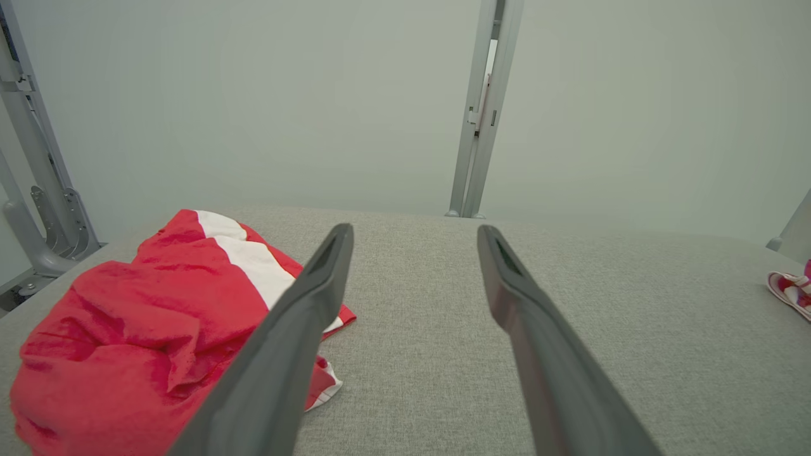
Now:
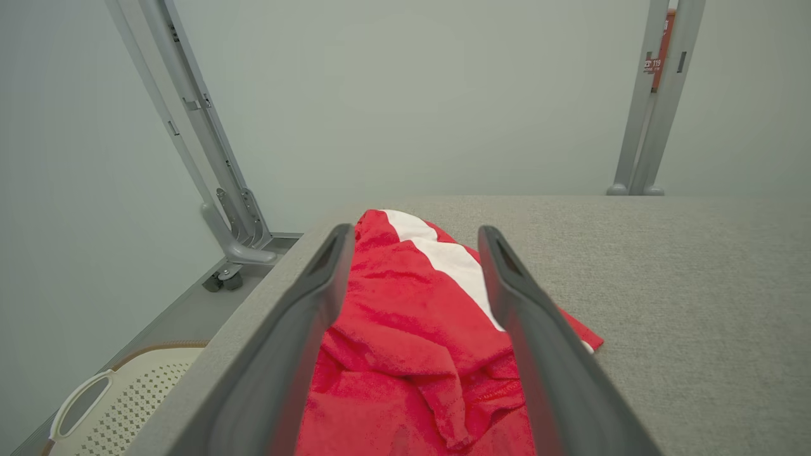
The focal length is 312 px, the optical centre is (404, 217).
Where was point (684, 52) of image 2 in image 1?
[495, 110]
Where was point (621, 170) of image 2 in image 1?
[454, 199]
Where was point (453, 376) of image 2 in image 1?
[191, 338]
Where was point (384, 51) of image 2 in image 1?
[245, 66]
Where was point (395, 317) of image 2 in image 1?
[166, 299]
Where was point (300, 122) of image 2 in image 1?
[146, 122]
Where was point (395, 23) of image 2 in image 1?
[257, 43]
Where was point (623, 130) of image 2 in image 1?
[452, 167]
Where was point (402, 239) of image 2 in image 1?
[206, 237]
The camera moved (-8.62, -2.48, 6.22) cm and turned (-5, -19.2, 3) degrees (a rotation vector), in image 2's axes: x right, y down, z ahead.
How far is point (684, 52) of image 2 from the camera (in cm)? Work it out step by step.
Match in image 1: (495, 110)
Lens distortion: too large to triangulate
Depth by eye ≈ 52.2 cm
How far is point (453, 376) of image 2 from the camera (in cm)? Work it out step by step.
Match in image 1: (191, 338)
Lens distortion: small
With the camera's turn undone = (191, 338) rotated by (5, 19.2, -3) degrees = (328, 300)
Disparity in x = 328 - 453 = -125 px
Pixels from centre = 328 - 404 = -76 px
Depth = (focal length · move right - pixels from centre · move ahead) / disparity = (312 · (-8.62) - (-76) · 6.22) / (-125) = (-2689.44 - (-472.72)) / (-125) = -2216.72 / (-125) = 17.7 cm
